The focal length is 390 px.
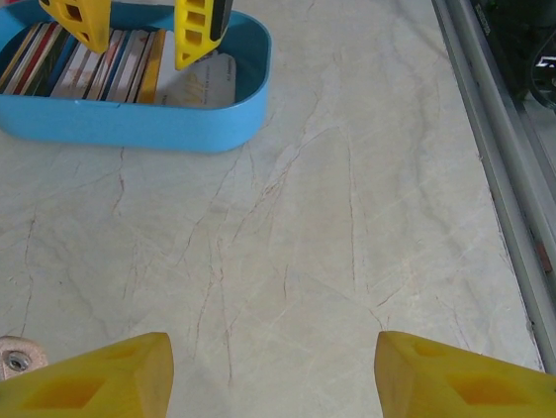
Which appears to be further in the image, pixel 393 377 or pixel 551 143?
pixel 551 143

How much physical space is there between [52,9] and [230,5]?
9.5cm

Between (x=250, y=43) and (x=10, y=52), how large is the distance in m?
0.164

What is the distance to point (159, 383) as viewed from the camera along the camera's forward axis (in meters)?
0.084

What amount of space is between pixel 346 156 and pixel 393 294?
0.322ft

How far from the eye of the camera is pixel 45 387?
0.067 m

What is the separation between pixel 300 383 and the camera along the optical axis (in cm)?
18.6

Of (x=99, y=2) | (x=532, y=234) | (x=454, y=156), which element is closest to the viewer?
(x=99, y=2)

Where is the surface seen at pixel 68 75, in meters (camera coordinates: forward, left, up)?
(0.247, 0.136, 0.086)

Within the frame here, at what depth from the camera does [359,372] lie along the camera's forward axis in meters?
0.190

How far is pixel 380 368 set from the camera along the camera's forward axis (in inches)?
3.58

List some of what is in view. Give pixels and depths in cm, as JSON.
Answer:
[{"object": "card holder", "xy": [14, 357], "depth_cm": 15.6}]

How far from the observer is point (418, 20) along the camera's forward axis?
0.356m

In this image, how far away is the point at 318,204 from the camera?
0.241m

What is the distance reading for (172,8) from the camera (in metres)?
0.273

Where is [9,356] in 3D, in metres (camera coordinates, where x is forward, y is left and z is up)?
(0.156, 0.110, -0.060)

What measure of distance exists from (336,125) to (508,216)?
4.96 inches

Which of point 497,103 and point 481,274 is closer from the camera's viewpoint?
point 481,274
